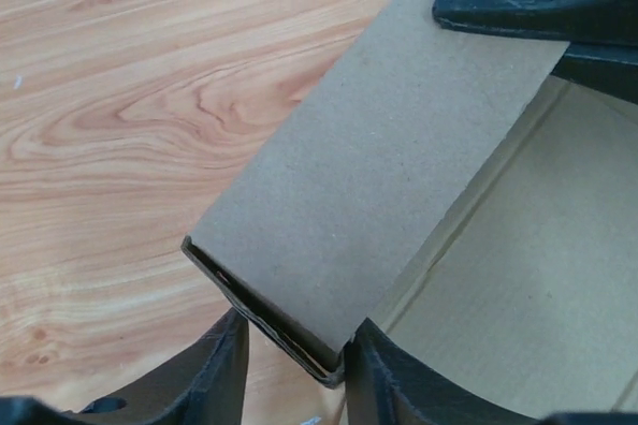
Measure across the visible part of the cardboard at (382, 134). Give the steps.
Real size ≈ 9.2 cm
Edges: (254, 321), (453, 32)
Apparent size = √((453 − 254)² + (321 − 32)²) = 351 px
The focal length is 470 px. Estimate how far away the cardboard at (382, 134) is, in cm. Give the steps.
Depth = focal length × real size ÷ apparent size = 470 × 9.2 ÷ 351 = 12.3 cm
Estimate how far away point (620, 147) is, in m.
0.210
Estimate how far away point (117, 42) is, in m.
0.235
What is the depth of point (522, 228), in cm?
20.5
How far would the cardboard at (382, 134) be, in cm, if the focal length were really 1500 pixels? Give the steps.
Depth = focal length × real size ÷ apparent size = 1500 × 9.2 ÷ 351 = 39.3 cm
